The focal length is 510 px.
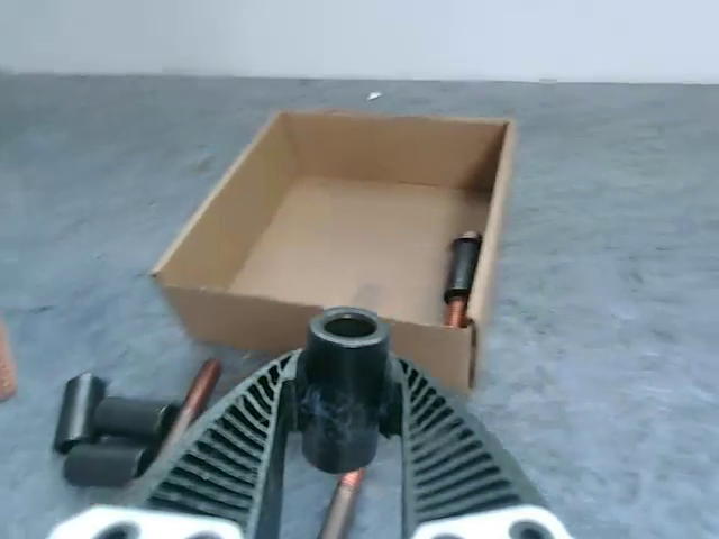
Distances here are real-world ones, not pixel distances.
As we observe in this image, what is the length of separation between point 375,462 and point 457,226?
152 millimetres

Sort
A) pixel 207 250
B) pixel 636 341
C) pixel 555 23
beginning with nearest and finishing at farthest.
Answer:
pixel 636 341
pixel 207 250
pixel 555 23

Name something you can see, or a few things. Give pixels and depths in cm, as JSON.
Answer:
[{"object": "sleeve", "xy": [346, 382], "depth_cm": 10.8}]

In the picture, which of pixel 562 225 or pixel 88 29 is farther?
pixel 88 29

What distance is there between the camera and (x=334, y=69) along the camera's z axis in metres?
0.470

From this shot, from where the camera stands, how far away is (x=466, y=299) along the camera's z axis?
0.829ft

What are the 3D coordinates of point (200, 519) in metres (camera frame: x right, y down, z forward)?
(-0.025, 0.036, 0.073)

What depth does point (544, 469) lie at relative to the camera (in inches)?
7.96

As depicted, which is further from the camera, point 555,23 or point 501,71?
point 501,71

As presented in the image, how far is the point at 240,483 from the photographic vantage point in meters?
0.083

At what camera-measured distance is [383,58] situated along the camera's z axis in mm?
448

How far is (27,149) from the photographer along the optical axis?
46.0cm

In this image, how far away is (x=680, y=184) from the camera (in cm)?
31.1

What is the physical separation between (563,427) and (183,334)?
19.7 cm

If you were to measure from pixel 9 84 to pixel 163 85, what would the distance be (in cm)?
21.8

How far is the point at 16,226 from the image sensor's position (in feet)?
1.230

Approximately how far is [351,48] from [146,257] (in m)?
0.258

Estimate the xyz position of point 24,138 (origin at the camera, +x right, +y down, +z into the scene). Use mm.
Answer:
(-328, -124, 478)
